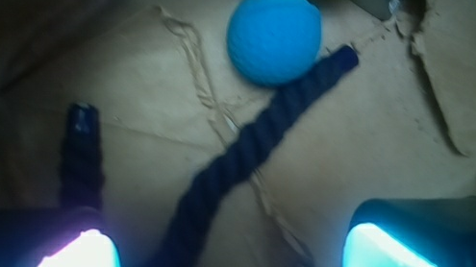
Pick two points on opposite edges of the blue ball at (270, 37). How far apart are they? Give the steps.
Actual size ≈ 4.1 cm
Edges: (227, 37), (320, 37)
Size in the image = 320 - 227 = 93 px
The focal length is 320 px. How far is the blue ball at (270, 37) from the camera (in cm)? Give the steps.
Distance = focal length × actual size / size in the image = 320 × 4.1 / 93 = 14.1 cm
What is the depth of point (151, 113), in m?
0.16
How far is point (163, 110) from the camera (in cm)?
16.4
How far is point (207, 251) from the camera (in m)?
0.17
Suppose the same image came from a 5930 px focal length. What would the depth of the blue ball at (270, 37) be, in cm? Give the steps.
Distance = focal length × actual size / size in the image = 5930 × 4.1 / 93 = 261.4 cm
